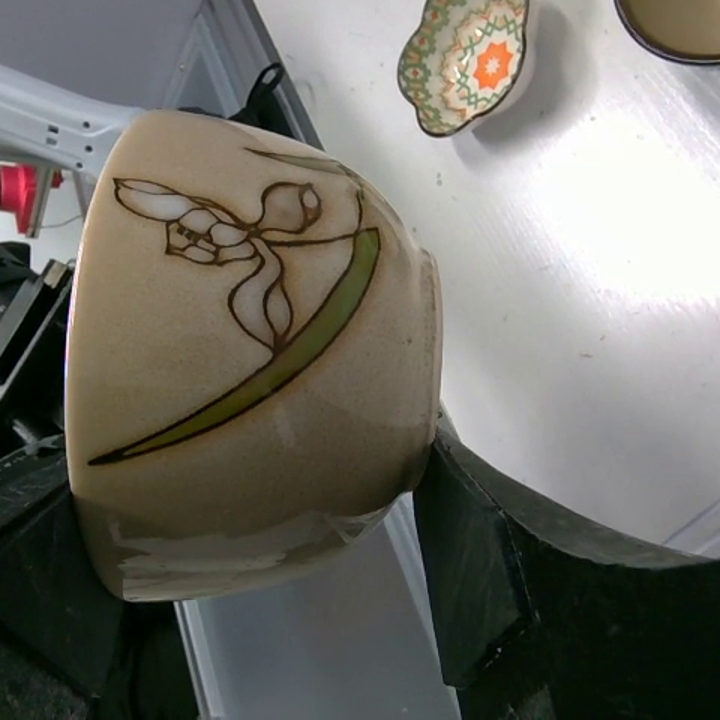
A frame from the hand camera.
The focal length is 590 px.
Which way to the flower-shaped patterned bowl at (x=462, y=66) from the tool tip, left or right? right
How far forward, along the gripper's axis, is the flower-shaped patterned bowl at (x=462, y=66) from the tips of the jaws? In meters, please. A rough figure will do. 0.32
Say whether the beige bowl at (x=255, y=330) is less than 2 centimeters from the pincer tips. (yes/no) No.
